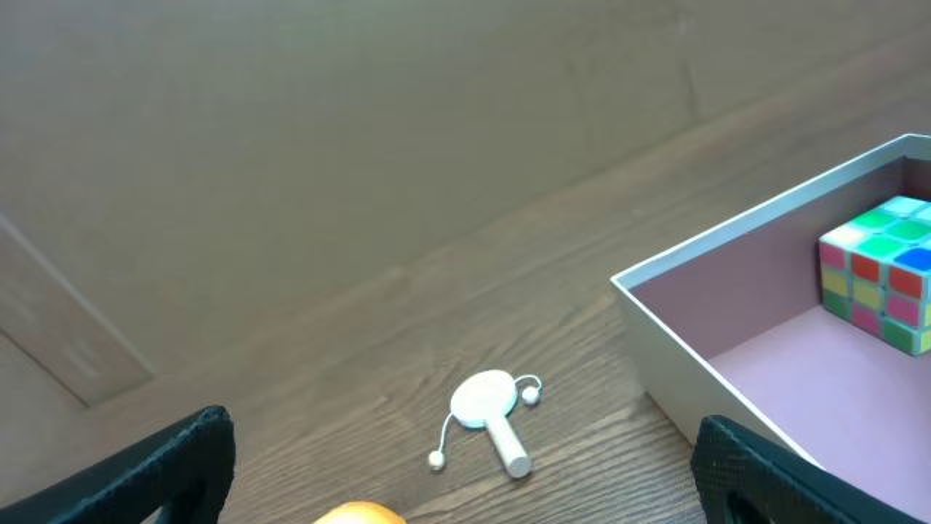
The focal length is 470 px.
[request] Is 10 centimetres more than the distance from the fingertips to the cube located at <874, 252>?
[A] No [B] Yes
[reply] A
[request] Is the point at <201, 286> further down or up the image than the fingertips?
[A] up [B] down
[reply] A
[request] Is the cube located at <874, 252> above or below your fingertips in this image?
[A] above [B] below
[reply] A
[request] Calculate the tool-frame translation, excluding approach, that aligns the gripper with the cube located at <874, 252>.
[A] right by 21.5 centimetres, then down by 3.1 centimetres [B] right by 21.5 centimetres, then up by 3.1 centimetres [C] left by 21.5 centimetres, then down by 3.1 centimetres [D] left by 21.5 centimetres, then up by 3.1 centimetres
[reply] A
